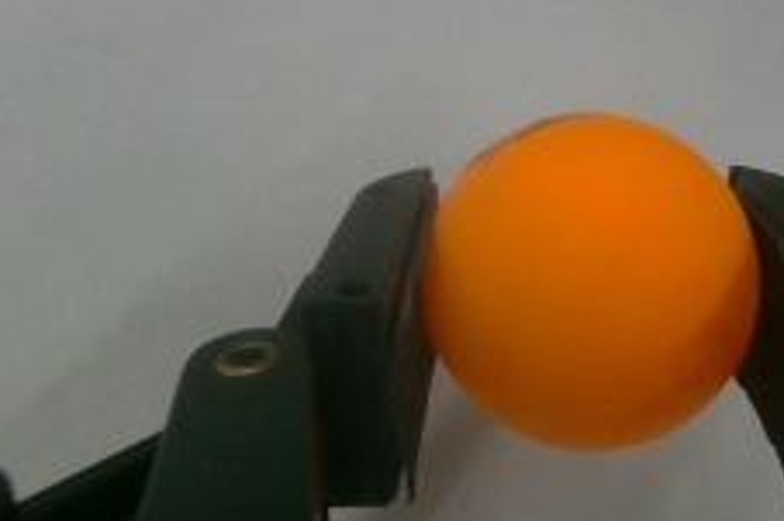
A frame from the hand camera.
width (the orange ball) - 34 mm.
the orange ball camera depth - 69 mm.
